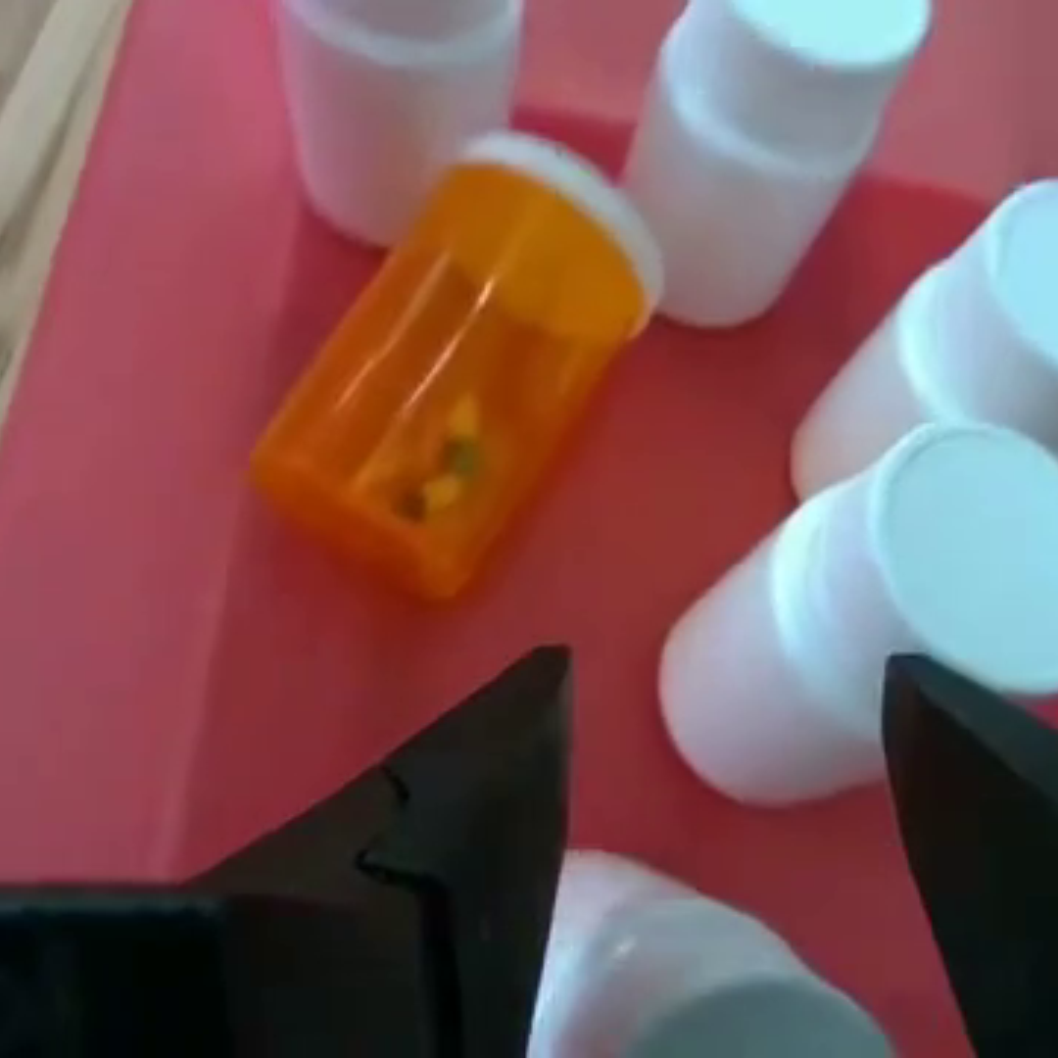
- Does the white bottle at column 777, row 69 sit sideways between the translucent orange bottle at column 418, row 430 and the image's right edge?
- Yes.
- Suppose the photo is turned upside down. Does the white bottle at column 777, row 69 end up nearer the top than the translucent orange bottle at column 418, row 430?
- No.
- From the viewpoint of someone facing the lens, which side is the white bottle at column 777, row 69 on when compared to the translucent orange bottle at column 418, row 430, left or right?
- Left.
